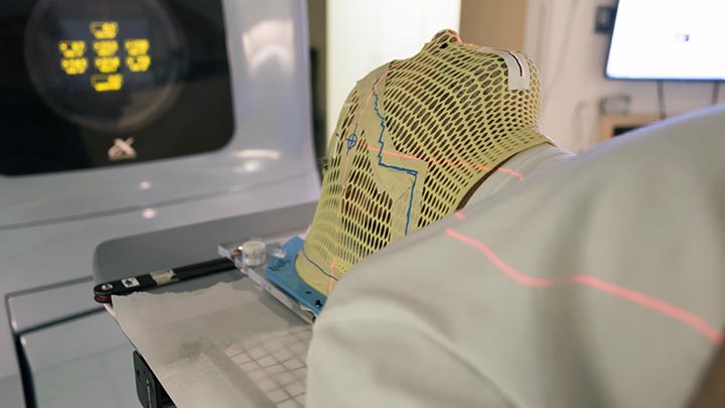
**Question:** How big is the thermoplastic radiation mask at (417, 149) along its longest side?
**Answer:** Approximately 29.0 centimetres.

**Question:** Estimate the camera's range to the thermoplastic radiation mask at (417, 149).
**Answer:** Approximately 75.3 centimetres.

